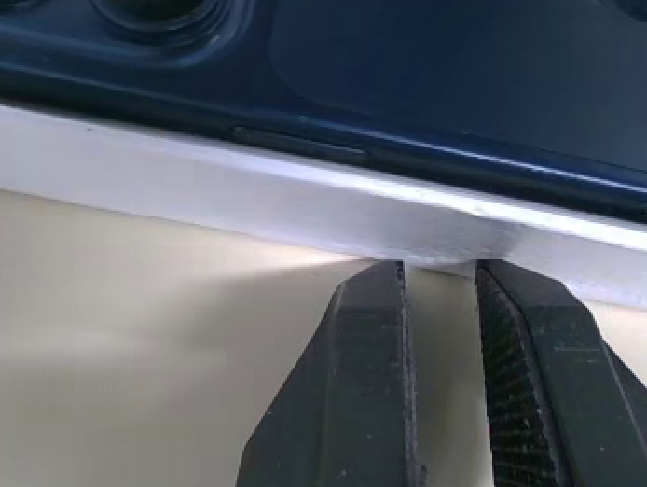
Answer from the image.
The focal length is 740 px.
The distance from the camera to the white box @ x=151, y=170 is 91 millimetres.
Seen from the camera, the point at x=390, y=336 lies at a depth of 73 millimetres.
The camera sees the point at x=82, y=153 at a depth of 90 millimetres.
Looking at the point at x=634, y=27 and the point at x=560, y=409, the camera sits closer to the point at x=560, y=409.
The straight-line distance between the point at x=560, y=409 and the white box @ x=151, y=170 is 55 millimetres.
Measured from the camera, the point at x=30, y=420 is 95 millimetres away.
From the viewpoint of this photo, the point at x=302, y=64 is 91 millimetres away.
